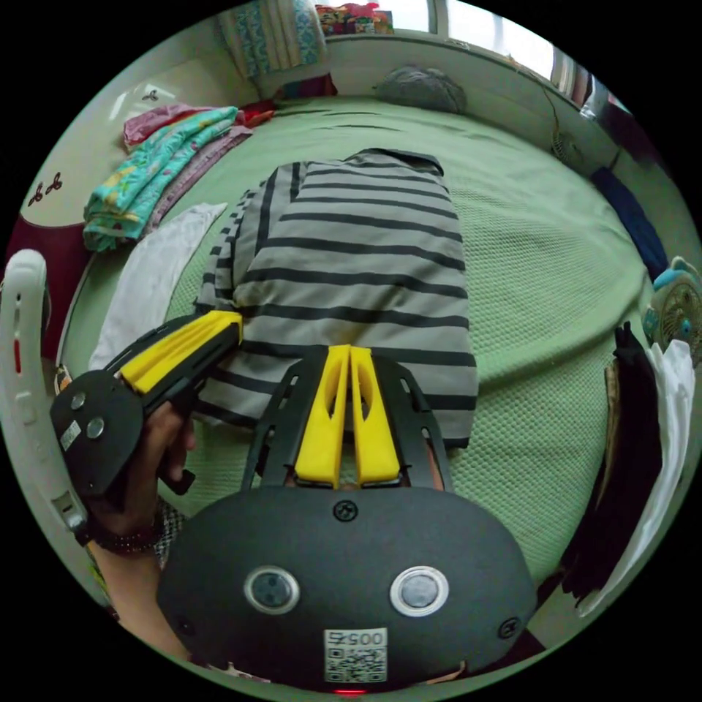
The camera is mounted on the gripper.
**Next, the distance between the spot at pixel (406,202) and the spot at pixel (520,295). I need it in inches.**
Somewhere around 6.9 in.

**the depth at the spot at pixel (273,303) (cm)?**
Roughly 17.2 cm from the viewpoint.

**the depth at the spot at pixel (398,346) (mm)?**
Estimated at 170 mm.

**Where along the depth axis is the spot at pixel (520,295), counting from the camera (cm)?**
About 19.0 cm from the camera.

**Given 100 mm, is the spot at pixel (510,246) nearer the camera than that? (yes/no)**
No.

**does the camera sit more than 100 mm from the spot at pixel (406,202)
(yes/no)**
Yes.

